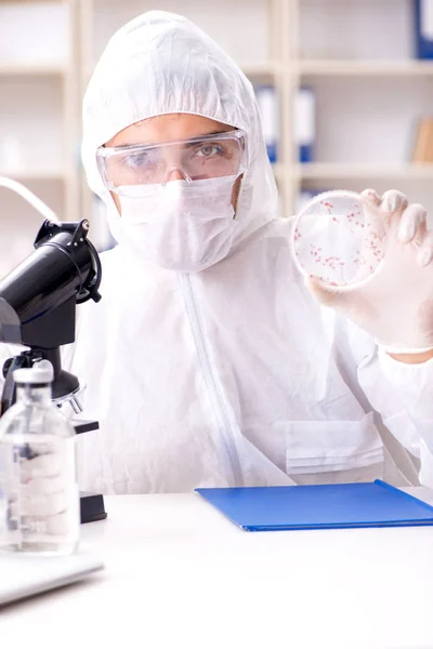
Operator: What's the depth of the clear goggle lens at column 173, row 160 in this frame? Reply in plain English.
Robot: Somewhere near 4.4 ft.
Operator: At what distance from the camera does the petri dish at column 339, row 238 appear? Reply in plain English.
Robot: That's 4.4 ft.
Operator: the camera and the white face mask at column 180, row 222 less than 2 ft apart? Reply YES or NO.
Robot: NO
Operator: I want to know how far the point at column 323, row 405 is from the camera. Reply in plain English.
Robot: 4.7 ft, roughly.
Operator: So how far away from us is the point at column 215, row 167 in this picture? Reply in plain English.
Robot: The camera is 4.6 ft from the point at column 215, row 167.
Operator: Find the distance between the point at column 271, row 371 and the camera. Reply in plain English.
Robot: 4.7 ft from the camera.
Operator: Guess how far the point at column 241, row 157 is from the lens. Reply in plain English.
Robot: Roughly 4.6 ft.
Operator: How far off is the clear goggle lens at column 173, row 160 from the white face mask at column 180, row 222? Reply in plain English.
Robot: Estimated: 0.2 ft.
